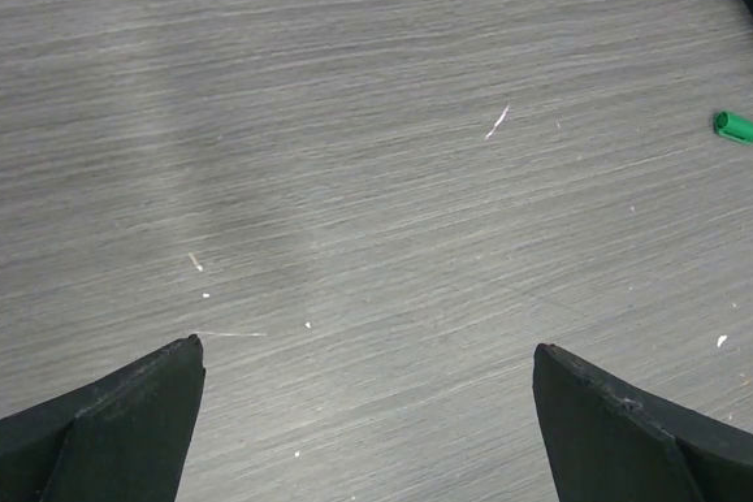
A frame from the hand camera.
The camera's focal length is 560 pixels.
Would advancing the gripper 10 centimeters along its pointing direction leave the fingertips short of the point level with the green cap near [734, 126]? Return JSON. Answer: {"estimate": true}
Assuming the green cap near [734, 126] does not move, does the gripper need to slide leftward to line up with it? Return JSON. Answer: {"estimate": false}
